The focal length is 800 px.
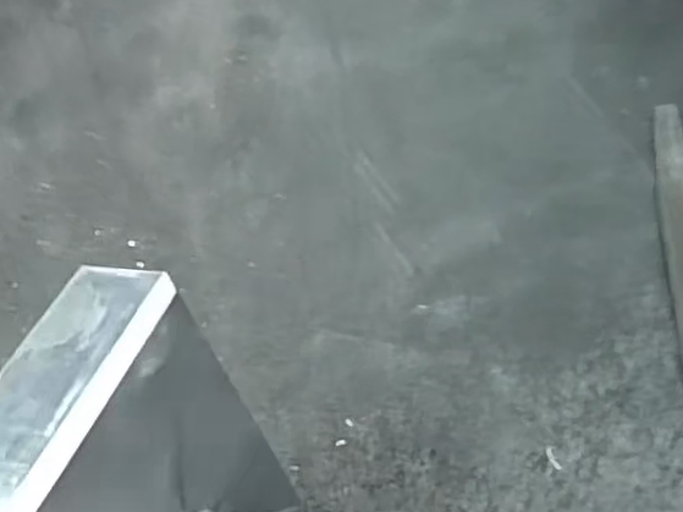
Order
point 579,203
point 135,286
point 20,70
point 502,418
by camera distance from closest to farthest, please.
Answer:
point 135,286
point 502,418
point 579,203
point 20,70

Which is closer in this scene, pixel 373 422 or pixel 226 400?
pixel 226 400

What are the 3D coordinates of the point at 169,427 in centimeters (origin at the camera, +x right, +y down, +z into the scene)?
(-5.1, 5.1, 23.6)

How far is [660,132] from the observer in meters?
0.382

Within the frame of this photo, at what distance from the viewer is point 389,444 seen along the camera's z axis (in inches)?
13.30

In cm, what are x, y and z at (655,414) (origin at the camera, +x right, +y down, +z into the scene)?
(13.5, 6.9, 33.3)

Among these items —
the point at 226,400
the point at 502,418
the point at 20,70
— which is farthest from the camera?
the point at 20,70

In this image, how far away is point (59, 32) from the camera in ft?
1.425

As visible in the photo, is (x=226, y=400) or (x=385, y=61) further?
(x=385, y=61)

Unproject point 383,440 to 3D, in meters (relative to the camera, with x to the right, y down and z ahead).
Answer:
(0.018, 0.080, 0.338)

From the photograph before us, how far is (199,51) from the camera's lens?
424 millimetres

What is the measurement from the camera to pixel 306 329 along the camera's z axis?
362 millimetres

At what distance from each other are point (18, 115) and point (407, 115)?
0.196 m

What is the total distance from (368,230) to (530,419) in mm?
115

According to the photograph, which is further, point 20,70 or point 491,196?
point 20,70

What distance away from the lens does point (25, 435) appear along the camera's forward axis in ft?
0.675

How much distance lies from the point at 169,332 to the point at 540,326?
0.602ft

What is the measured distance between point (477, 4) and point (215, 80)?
0.141 m

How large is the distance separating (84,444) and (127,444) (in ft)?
0.047

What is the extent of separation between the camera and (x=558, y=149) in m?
0.391

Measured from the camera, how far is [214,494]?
0.259 meters

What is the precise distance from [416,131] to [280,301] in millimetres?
108

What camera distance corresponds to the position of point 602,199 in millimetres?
377
